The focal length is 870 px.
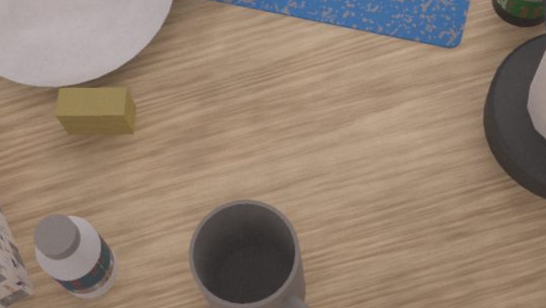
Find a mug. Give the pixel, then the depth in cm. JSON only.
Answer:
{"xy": [253, 270], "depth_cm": 68.5}

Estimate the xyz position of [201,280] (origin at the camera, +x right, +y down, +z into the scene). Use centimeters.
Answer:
(-5.0, 8.8, 61.6)

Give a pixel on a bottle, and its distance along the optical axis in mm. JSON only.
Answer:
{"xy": [75, 254], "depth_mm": 621}

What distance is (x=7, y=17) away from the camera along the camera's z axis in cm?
78.7

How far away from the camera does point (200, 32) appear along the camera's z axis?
775 mm

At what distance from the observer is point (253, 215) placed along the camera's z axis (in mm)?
622

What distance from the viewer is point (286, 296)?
58.8 centimetres

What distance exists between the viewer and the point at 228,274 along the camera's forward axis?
685mm

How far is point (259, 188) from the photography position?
2.346 feet

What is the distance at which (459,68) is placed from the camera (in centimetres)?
74.3

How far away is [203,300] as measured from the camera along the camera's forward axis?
0.68m

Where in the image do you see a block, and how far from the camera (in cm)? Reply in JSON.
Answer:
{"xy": [96, 110], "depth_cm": 71.0}
